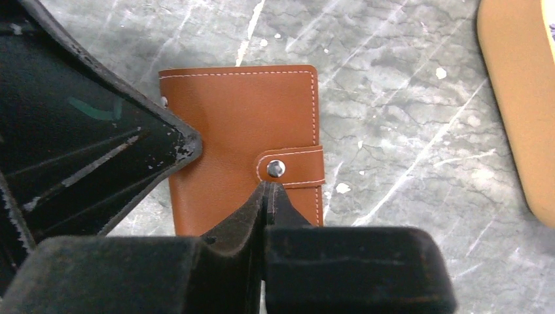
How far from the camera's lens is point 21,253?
70 mm

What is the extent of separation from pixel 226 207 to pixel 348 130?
3.30 inches

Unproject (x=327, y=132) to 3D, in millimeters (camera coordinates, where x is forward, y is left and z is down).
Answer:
(169, -27, -14)

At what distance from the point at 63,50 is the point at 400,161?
0.17m

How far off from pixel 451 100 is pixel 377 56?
0.06 meters

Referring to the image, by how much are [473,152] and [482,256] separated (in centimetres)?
7.6

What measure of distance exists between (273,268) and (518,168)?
8.76 inches

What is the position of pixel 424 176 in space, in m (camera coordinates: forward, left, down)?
(0.183, -0.092, 0.013)

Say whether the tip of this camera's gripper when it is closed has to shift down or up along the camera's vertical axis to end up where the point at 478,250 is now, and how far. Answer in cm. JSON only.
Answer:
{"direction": "down", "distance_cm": 4.8}

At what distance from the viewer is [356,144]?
6.80 inches

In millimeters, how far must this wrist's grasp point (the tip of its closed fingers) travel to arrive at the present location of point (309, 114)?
45

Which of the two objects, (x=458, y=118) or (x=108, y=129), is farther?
(x=458, y=118)

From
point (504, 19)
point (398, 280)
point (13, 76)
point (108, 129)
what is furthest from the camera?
point (504, 19)

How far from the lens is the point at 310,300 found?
0.095 feet

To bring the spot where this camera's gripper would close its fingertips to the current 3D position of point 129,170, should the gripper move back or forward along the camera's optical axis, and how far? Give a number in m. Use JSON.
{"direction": "back", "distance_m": 0.044}

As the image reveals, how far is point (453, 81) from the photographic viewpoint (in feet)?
0.59

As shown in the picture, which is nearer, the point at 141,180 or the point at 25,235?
the point at 25,235

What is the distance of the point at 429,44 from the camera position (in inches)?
6.81

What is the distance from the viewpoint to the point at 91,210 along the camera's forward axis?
9.5 centimetres

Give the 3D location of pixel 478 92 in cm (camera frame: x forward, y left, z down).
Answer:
(18.3, -12.8, -4.1)

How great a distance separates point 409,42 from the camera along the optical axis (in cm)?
17.1

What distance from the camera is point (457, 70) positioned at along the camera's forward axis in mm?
178

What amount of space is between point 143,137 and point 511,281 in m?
0.26

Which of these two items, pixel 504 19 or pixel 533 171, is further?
pixel 533 171

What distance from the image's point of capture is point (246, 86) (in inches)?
5.68

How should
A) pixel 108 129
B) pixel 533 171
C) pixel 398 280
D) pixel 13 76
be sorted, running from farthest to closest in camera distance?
pixel 533 171, pixel 108 129, pixel 13 76, pixel 398 280

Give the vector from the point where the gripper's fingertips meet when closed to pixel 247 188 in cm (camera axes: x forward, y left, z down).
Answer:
(0.3, 1.3, -0.1)
